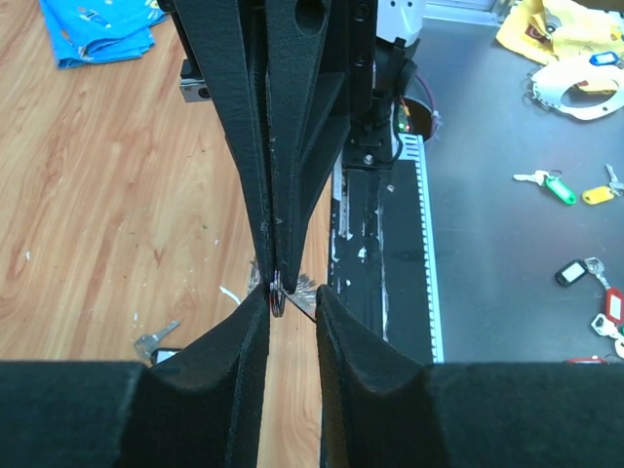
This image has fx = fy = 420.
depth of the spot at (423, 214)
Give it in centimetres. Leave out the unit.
56.0

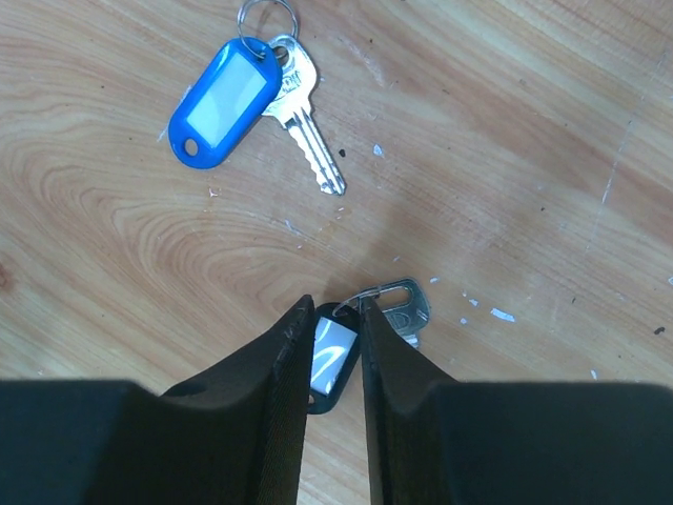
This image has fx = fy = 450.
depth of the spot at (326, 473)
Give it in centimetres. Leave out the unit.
18.3

